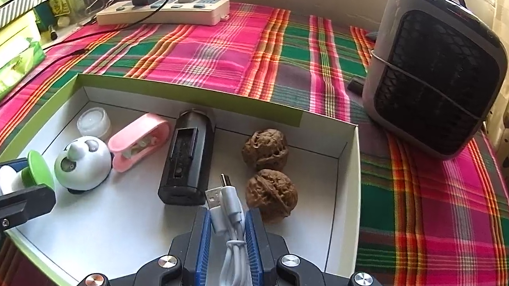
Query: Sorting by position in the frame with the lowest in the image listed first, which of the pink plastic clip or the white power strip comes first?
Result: the pink plastic clip
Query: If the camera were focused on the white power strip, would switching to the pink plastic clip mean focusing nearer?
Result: yes
